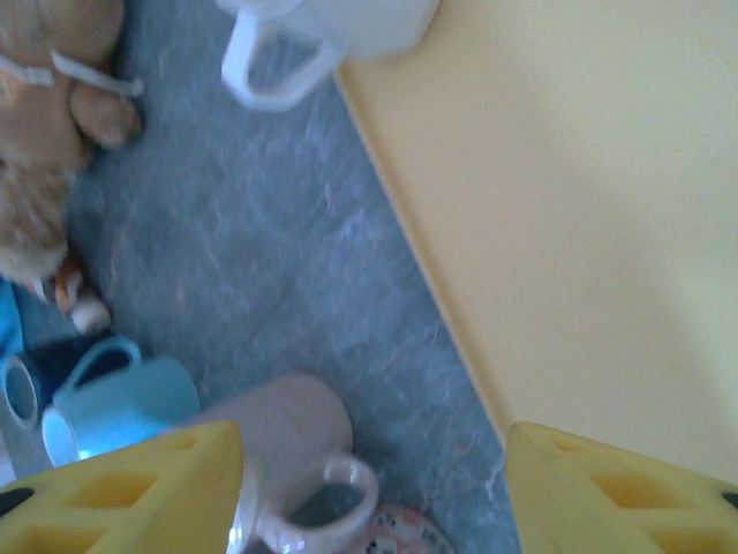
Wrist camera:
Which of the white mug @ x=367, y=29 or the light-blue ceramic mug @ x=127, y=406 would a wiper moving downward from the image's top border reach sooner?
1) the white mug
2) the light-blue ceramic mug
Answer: 1
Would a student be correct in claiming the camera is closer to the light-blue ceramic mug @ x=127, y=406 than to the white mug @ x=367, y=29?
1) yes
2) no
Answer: 2
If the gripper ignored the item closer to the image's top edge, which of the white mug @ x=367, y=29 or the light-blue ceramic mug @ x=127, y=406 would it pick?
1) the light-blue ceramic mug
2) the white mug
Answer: 1
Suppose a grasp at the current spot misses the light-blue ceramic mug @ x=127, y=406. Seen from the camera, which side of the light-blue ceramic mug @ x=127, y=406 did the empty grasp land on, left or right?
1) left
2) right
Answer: 2
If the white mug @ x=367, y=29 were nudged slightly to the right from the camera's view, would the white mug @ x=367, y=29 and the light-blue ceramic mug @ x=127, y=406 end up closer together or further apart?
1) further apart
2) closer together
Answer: 1
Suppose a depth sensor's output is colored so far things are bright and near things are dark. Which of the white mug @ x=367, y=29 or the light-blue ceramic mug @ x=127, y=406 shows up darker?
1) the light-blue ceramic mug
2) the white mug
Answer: 2
